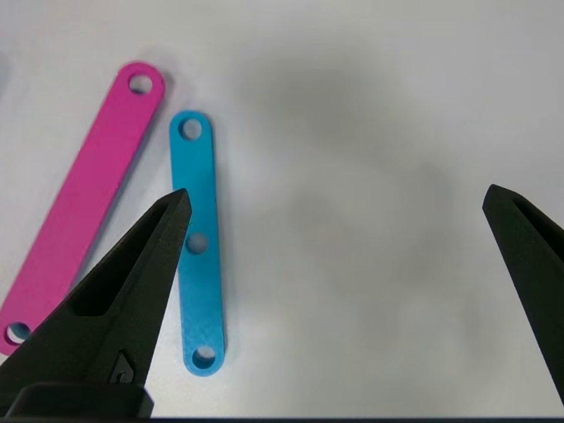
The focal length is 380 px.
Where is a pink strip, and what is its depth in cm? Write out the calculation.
Location: (50, 268)
Opposite edges: (56, 199), (101, 222)
Span in the image = √((101 − 56)² + (222 − 199)²) = 51 px
True span ≈ 2.0 cm
Distance from the camera = focal length × true span ÷ span in the image = 380 × 2.0 ÷ 51 = 14.9 cm
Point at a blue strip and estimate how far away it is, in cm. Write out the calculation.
Location: (191, 153)
Opposite edges: (189, 111), (204, 375)
Span in the image = √((204 − 189)² + (375 − 111)²) = 264 px
True span ≈ 11.5 cm
Distance from the camera = focal length × true span ÷ span in the image = 380 × 11.5 ÷ 264 = 16.6 cm
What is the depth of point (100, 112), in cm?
15.6
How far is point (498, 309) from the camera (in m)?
0.20
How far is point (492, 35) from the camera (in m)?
0.20
